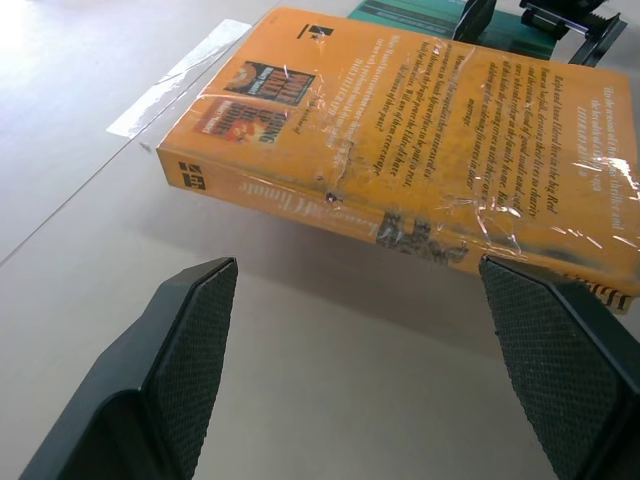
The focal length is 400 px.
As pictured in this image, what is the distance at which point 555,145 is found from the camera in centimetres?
17.4

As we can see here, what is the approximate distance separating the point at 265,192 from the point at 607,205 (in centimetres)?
13.8

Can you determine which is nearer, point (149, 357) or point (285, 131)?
point (149, 357)

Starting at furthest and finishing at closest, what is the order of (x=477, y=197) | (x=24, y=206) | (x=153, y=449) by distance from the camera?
(x=24, y=206) → (x=477, y=197) → (x=153, y=449)

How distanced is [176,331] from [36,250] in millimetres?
183

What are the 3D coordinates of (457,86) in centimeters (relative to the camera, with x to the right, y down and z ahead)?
(7.0, -7.9, 19.9)

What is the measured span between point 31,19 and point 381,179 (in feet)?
1.250

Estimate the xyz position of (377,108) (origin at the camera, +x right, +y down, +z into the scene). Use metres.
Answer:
(0.028, -0.064, 0.189)

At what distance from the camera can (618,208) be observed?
0.504ft

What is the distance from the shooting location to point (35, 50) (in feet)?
1.066

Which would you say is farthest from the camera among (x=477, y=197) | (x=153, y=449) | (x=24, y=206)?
(x=24, y=206)

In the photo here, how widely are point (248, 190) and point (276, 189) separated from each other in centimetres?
1.5

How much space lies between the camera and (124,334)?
2.64 inches

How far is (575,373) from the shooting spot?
0.217 ft

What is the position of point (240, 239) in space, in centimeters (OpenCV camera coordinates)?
(-3.9, -0.1, 19.4)

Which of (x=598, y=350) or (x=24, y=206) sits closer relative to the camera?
(x=598, y=350)

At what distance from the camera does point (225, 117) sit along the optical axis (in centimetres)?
18.7

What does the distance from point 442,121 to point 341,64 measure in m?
0.065

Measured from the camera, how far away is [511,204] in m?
0.155

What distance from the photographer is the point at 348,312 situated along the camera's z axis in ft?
0.570

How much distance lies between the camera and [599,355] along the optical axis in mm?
61

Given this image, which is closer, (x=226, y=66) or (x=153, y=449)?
(x=153, y=449)
